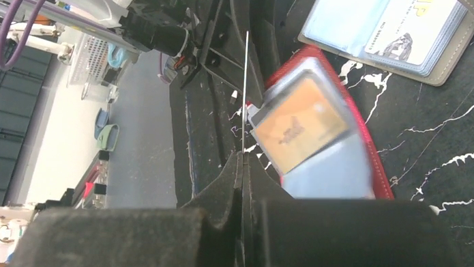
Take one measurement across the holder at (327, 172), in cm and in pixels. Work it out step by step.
Actual size ~ 9.5 cm
Edge pixels: (273, 165), (361, 116)
Apparent size = sqrt((361 - 273)**2 + (165 - 116)**2) = 101 px
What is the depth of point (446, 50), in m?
0.206
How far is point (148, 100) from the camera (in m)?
0.714
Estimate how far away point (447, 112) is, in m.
0.201
